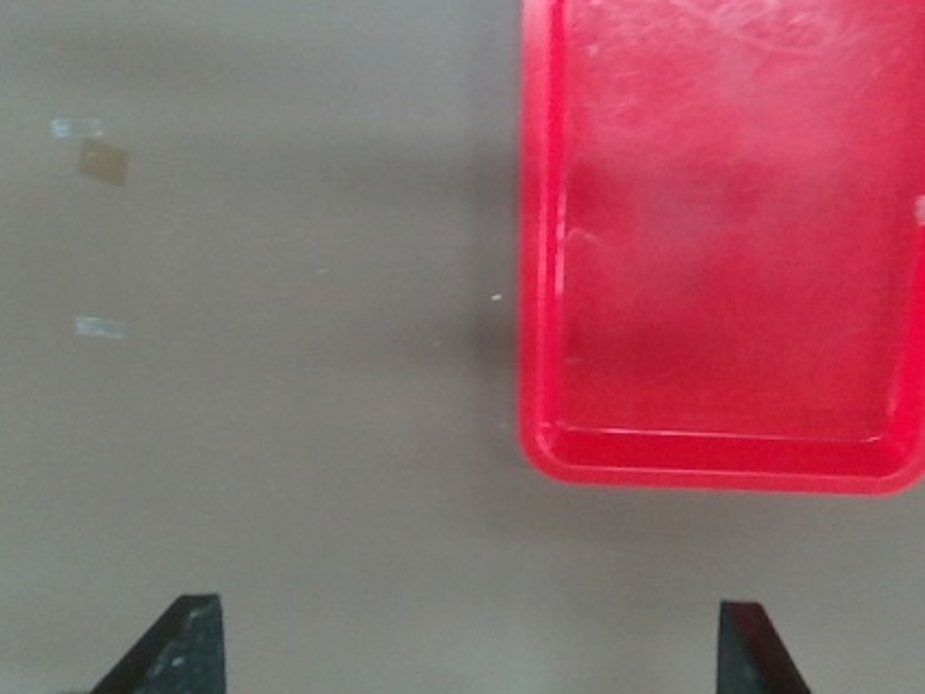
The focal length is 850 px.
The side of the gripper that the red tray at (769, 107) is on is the right.
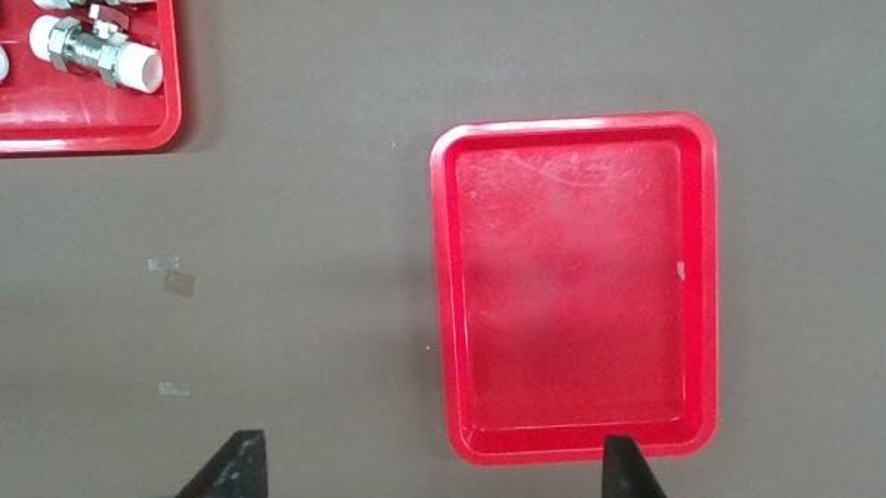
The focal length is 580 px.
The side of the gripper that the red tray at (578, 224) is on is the right.
